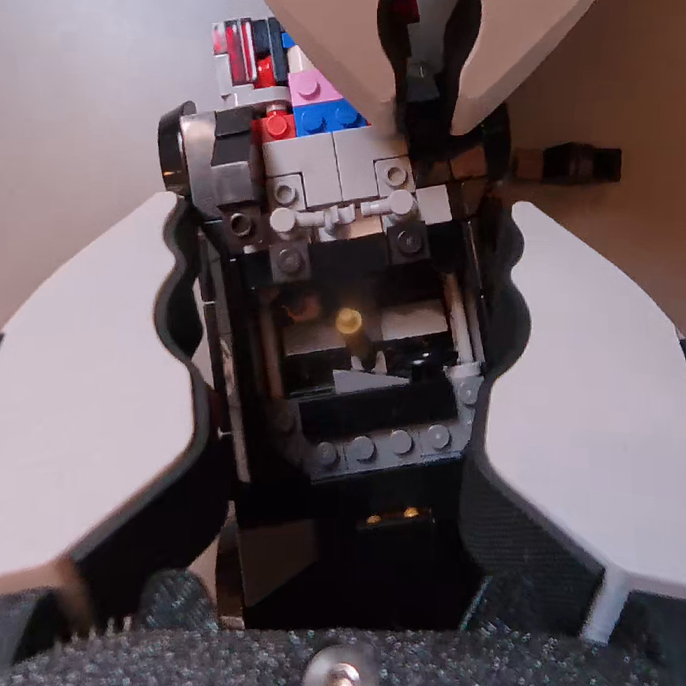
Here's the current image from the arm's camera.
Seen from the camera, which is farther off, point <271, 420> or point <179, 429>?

Point <271, 420>

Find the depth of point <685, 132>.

15.7 cm

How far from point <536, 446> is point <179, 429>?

4.2 cm

